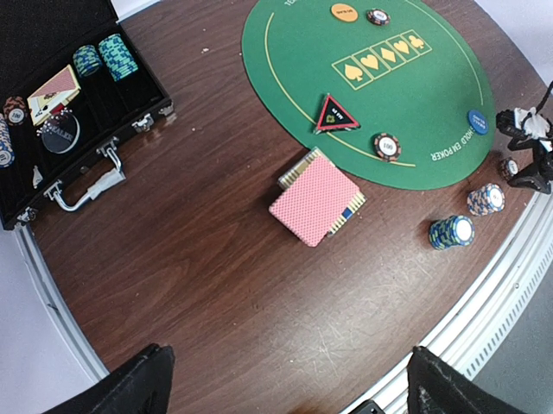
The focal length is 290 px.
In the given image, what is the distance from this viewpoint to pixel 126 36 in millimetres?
339

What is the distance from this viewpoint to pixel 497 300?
0.36 meters

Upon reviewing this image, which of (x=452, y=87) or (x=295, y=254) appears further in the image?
(x=452, y=87)

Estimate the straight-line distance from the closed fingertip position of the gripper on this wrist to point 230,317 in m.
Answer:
0.25

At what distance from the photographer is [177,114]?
1.179 ft

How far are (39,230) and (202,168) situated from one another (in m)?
0.26

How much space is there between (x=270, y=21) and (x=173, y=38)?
6.35 inches

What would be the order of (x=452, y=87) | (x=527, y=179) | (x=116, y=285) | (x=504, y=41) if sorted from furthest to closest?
(x=504, y=41), (x=452, y=87), (x=527, y=179), (x=116, y=285)

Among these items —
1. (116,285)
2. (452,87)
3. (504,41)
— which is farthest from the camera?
(504,41)

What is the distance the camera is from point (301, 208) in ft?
1.05

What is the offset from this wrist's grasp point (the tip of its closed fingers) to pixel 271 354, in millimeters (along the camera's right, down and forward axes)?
(-16, 112, 226)

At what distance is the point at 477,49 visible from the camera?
0.47 metres

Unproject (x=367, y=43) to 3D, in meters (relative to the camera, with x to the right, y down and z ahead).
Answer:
(0.142, -0.293, 0.422)

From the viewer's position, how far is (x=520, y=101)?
465 mm

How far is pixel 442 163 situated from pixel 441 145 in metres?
0.03

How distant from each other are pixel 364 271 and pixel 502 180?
0.32 m

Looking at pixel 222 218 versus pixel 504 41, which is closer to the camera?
pixel 222 218

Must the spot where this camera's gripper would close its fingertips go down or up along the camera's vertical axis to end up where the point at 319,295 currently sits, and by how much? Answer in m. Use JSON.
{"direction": "down", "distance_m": 0.043}

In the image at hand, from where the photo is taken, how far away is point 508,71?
0.48m

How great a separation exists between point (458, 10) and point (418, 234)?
1.949ft

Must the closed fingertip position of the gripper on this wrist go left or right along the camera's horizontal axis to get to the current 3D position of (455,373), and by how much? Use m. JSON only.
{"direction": "right", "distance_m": 0.051}

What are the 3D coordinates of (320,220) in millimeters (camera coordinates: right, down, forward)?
(41, 5, 321)

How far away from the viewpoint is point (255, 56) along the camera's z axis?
38.9 centimetres

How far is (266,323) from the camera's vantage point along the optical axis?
1.068ft

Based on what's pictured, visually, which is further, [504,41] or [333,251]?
[504,41]

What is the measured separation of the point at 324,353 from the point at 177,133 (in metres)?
0.34

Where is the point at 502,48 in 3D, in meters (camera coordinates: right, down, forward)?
(0.543, -0.416, 0.498)
